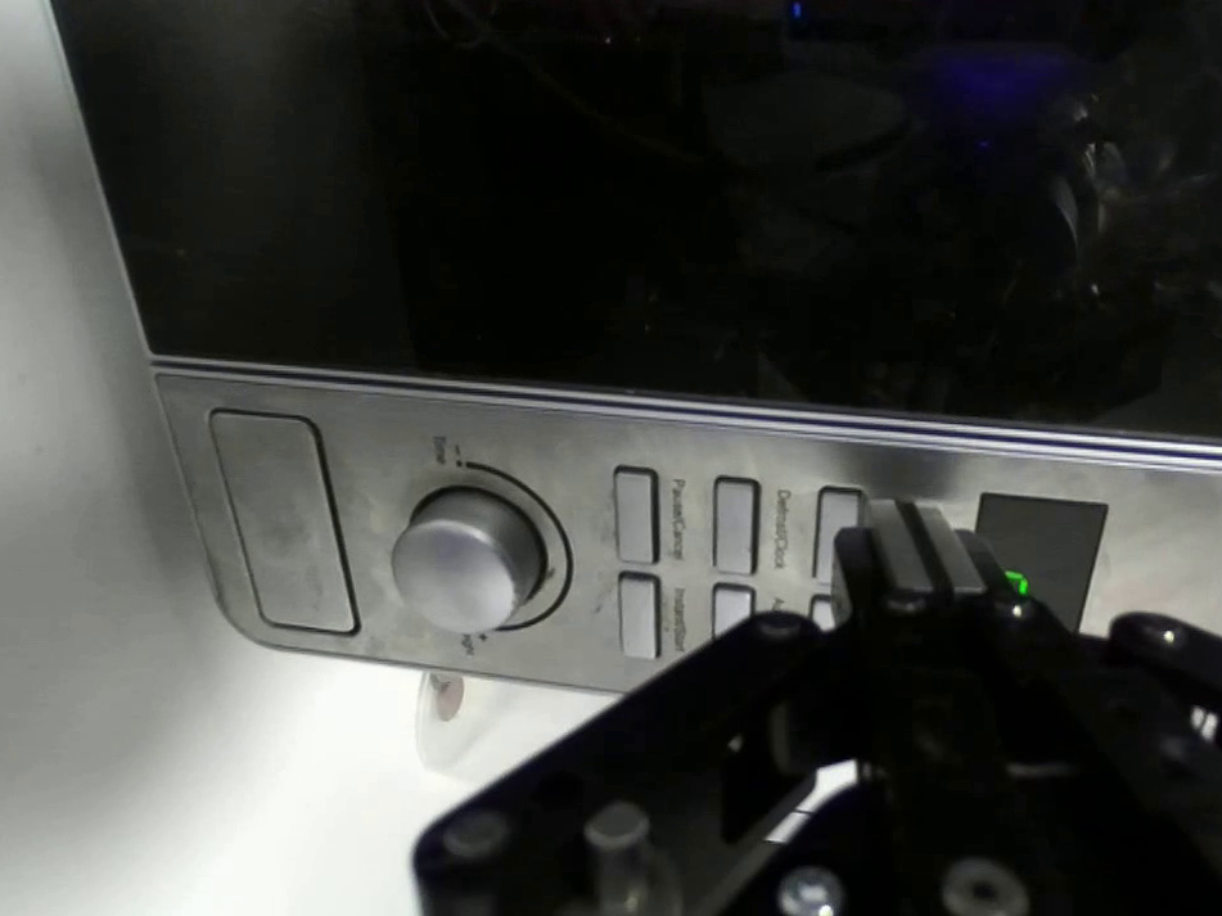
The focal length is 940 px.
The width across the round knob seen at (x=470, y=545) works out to 3 centimetres.
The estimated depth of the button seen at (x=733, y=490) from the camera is 19 centimetres.
